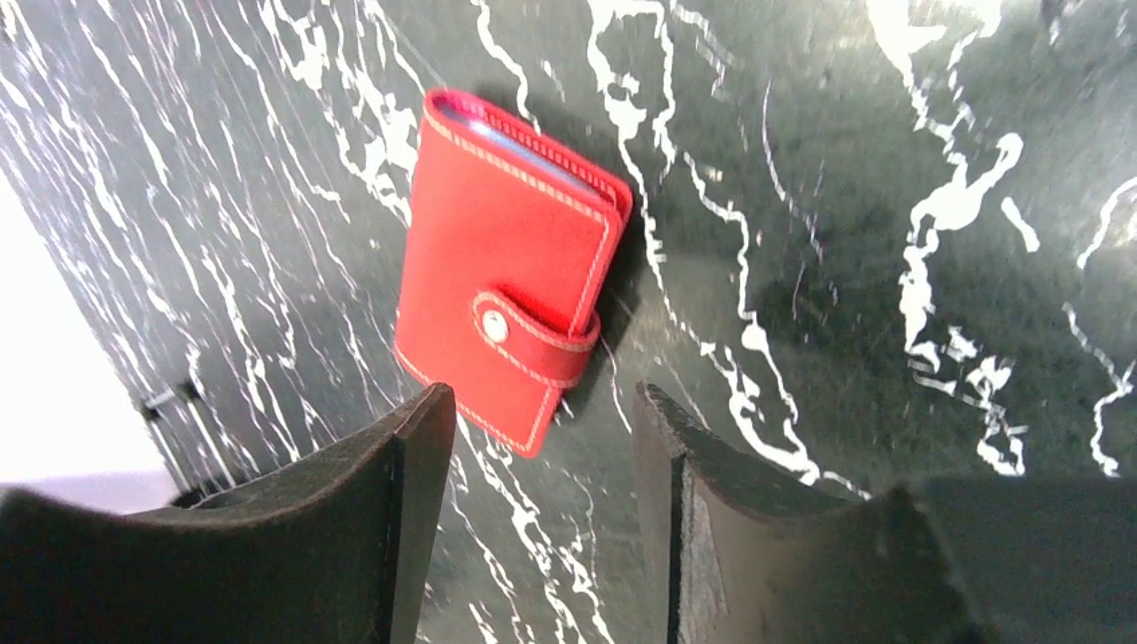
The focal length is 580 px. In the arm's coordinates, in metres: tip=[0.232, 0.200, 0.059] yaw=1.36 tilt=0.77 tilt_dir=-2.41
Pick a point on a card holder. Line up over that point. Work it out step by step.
Card holder: pixel (519, 208)
Going straight down, the gripper lands at: (635, 331)
Gap right in the picture ≈ -0.027 m
Gap up in the picture ≈ 0.039 m
Picture right, in the arm's axes = (cos(yaw), sin(yaw)) = (cos(1.36), sin(1.36)) = (0.209, 0.978)
Picture up, in the arm's axes = (-sin(yaw), cos(yaw)) = (-0.978, 0.209)
Move = gap right × picture right + gap up × picture up = -0.027 × (0.209, 0.978) + 0.039 × (-0.978, 0.209) = (-0.044, -0.018) m
New position = tip + move = (0.232, 0.200) + (-0.044, -0.018) = (0.188, 0.182) m
Distance to move = √((-0.044)² + (-0.018)²) = 0.048 m
Lined up to begin with (within 0.02 m)? 0.048 ≥ 0.02, so no
